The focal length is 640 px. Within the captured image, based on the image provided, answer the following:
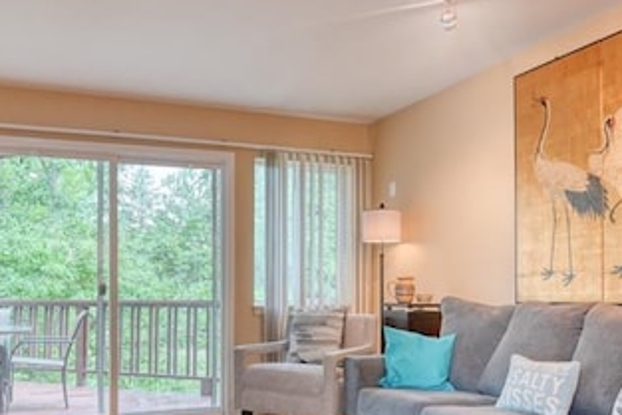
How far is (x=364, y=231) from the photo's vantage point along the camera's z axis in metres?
4.92

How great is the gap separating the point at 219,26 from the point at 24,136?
5.91 feet

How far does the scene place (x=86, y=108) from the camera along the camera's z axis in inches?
181

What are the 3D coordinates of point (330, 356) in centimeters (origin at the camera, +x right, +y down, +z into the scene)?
(12, 93, 392)

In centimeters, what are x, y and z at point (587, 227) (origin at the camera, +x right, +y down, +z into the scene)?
(143, 12, 353)

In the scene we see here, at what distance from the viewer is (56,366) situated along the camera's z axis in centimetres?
454

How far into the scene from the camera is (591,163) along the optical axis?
139 inches

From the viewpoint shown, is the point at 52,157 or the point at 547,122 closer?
the point at 547,122

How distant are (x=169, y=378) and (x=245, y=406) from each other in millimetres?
982

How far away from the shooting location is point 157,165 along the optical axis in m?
4.87

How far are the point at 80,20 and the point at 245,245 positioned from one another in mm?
2174

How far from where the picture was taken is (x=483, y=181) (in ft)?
14.2

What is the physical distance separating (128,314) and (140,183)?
3.26 ft

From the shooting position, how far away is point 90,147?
4.60 metres

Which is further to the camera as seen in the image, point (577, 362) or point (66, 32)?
point (66, 32)

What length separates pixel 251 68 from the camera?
4210 mm

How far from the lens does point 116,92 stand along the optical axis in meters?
4.60

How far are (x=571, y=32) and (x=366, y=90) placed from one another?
1.42 meters

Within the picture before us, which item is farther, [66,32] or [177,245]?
[177,245]

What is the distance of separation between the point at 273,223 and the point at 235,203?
0.33 m

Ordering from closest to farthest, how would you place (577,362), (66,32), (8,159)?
(577,362) < (66,32) < (8,159)

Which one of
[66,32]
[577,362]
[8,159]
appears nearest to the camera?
[577,362]

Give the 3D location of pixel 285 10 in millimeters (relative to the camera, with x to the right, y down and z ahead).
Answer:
(-145, -967, 3371)
